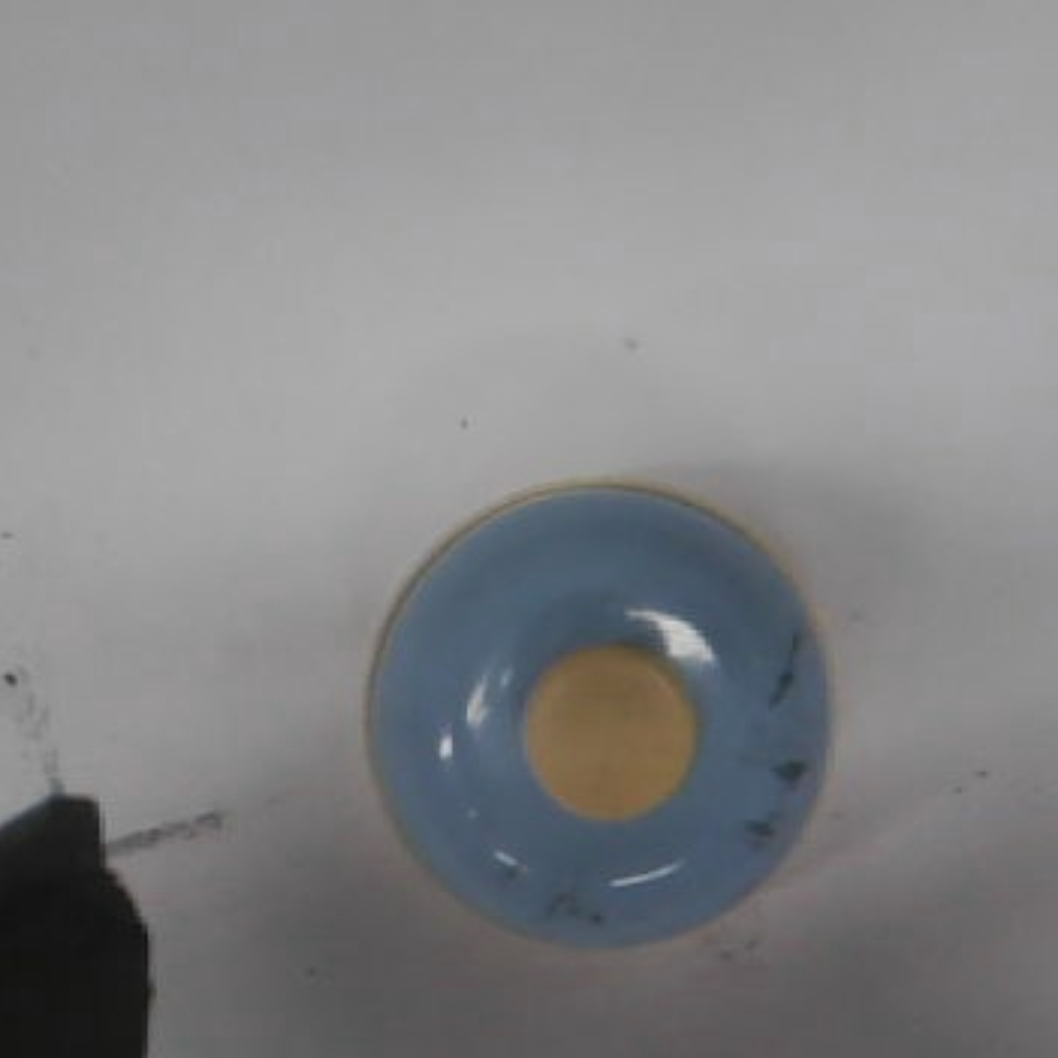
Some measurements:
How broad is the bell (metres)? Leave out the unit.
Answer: 0.056
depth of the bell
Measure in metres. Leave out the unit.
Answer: 0.168
